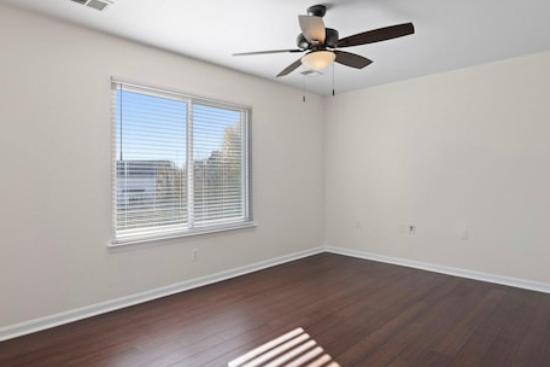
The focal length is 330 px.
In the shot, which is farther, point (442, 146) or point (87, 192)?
point (442, 146)

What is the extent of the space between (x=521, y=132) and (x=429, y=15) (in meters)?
2.05

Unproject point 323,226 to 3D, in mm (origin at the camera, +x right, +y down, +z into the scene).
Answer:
(799, 734, 5776)

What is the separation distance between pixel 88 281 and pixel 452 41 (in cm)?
419

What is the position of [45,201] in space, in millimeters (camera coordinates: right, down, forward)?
(-1914, 147, 2592)

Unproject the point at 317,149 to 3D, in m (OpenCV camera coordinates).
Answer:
(0.68, -0.56, 5.62)

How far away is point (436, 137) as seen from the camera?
466 cm

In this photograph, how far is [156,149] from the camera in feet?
11.2

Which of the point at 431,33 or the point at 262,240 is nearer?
the point at 431,33

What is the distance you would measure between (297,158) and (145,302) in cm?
301

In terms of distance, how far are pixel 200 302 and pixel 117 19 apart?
2720 millimetres

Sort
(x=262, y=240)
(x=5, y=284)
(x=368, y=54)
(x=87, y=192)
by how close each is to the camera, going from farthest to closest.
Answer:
(x=262, y=240) > (x=368, y=54) > (x=87, y=192) > (x=5, y=284)

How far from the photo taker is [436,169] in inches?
183

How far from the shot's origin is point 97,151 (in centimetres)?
292

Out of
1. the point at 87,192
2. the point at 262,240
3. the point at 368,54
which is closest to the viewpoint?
the point at 87,192

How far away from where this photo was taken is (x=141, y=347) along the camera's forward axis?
7.80ft

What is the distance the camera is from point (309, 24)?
238cm

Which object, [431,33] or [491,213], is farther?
[491,213]

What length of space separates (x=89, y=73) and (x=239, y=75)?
74.8 inches

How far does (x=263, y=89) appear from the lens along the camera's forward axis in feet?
15.3

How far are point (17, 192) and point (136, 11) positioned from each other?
174 cm

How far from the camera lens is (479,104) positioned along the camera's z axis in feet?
14.2

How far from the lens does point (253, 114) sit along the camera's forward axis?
14.8ft
